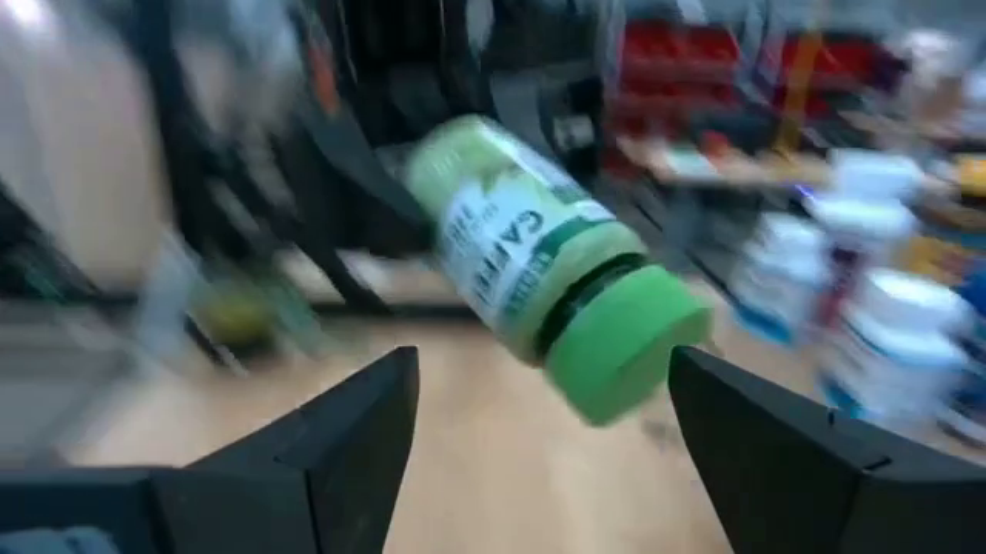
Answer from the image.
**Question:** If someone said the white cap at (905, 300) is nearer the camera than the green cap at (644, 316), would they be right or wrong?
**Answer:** Wrong.

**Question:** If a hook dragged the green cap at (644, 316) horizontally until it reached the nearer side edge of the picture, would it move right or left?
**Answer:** Right.

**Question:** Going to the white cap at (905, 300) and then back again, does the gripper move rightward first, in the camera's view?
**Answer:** Yes.

